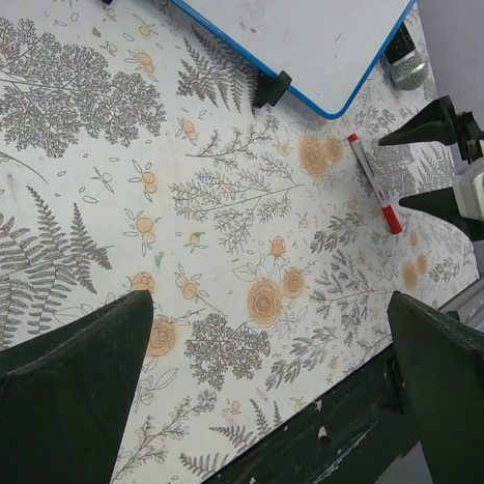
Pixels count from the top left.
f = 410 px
**Question:** Swiping the marker at (x=394, y=225) away from the gripper: right or left, from the camera's view?
**Answer:** Right.

**Question:** If the camera pans steadily, which direction, left or right, makes the whiteboard at (x=328, y=44) drop out of view soonest?
**Answer:** Left.

